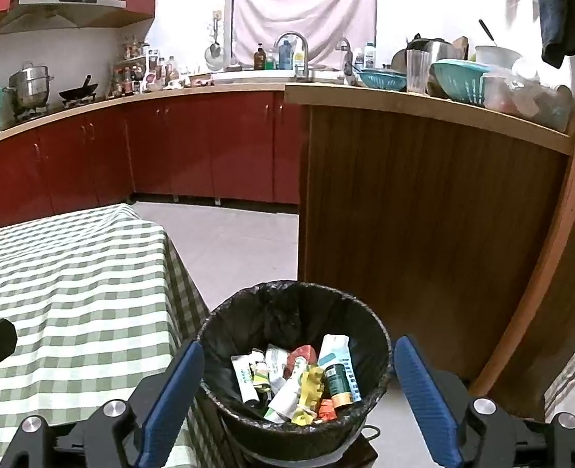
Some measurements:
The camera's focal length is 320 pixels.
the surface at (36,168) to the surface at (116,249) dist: 1.42 m
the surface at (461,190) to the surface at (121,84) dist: 2.43 m
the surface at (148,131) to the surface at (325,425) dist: 2.08 m
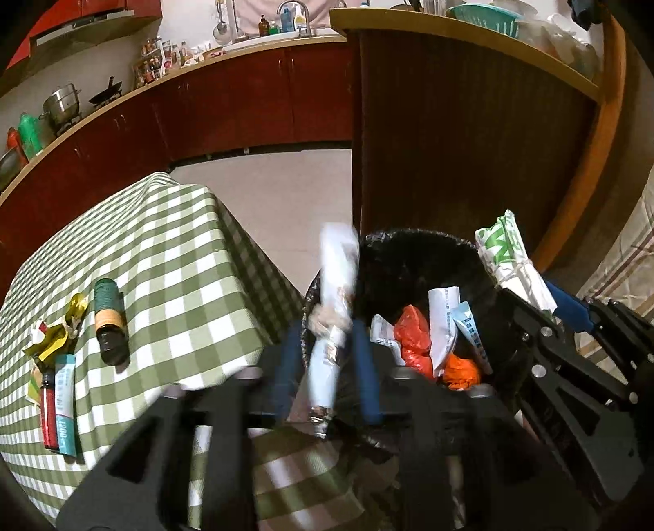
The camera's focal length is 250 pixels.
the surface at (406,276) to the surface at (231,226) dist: 0.21 m
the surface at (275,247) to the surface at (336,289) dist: 0.95 m
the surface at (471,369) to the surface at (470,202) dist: 0.42 m
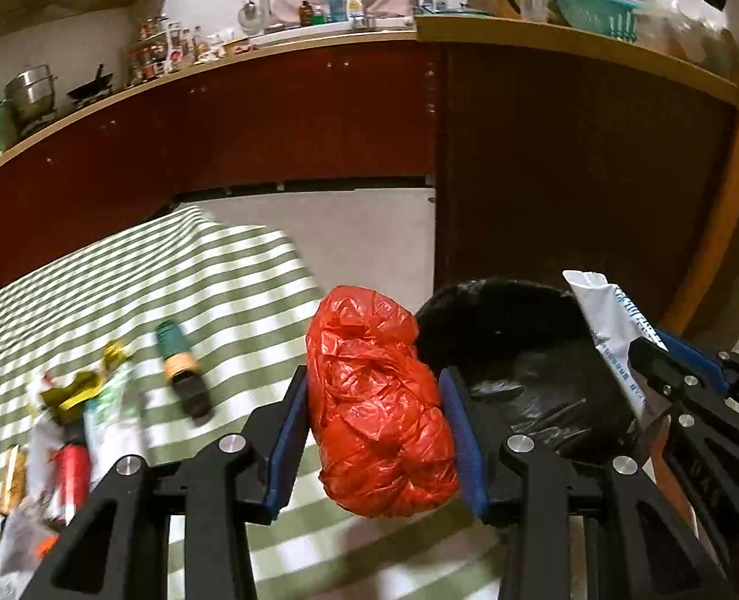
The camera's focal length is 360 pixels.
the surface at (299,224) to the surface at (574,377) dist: 1.40 m
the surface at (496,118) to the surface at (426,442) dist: 0.49 m
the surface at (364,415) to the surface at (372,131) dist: 1.65 m
